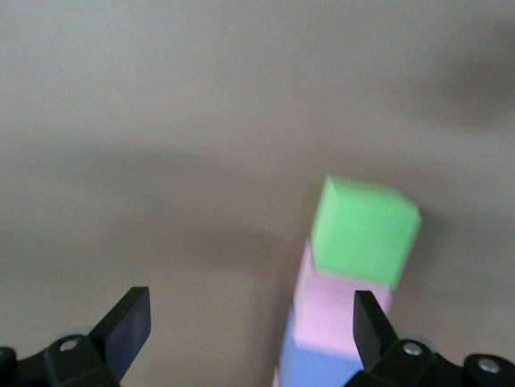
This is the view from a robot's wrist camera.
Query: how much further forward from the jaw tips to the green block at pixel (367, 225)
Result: Around 78 mm.
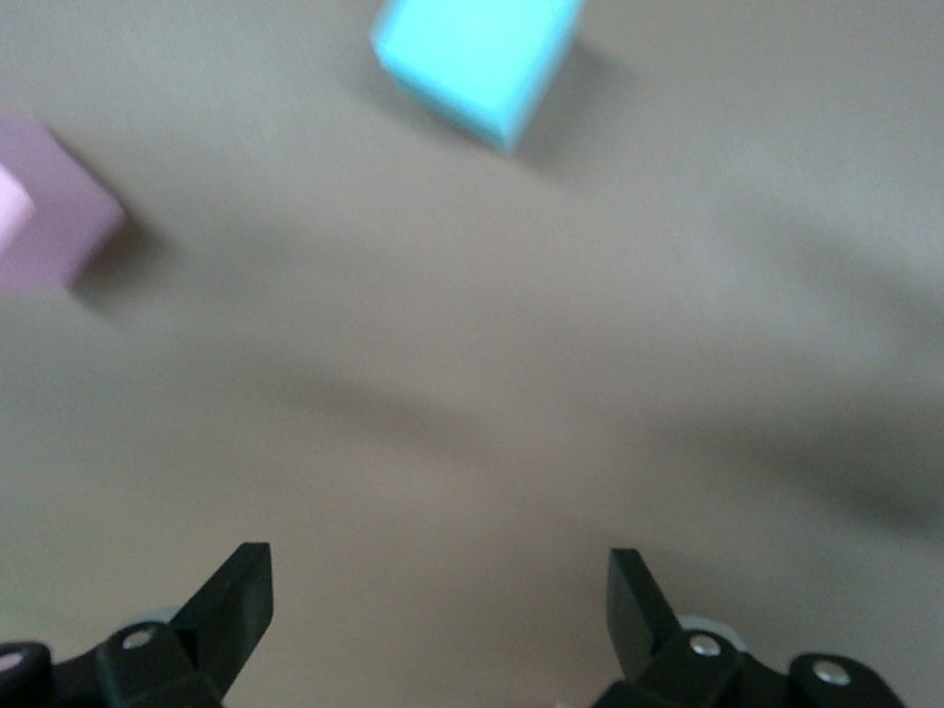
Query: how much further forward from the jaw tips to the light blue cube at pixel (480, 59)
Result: Around 64 mm.
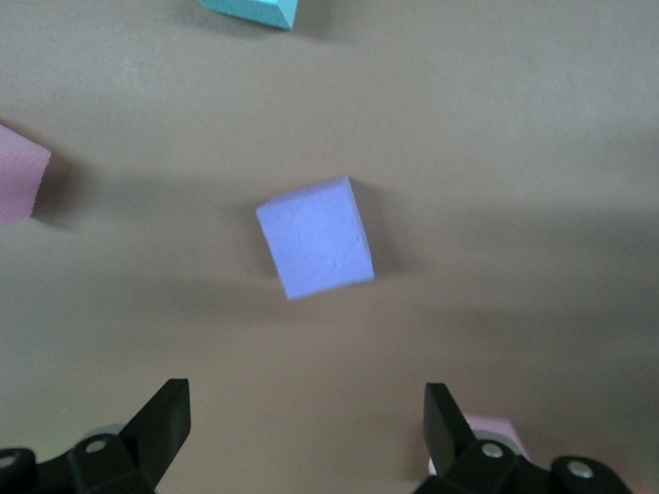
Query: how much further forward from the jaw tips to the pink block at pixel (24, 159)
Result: Around 125 mm.
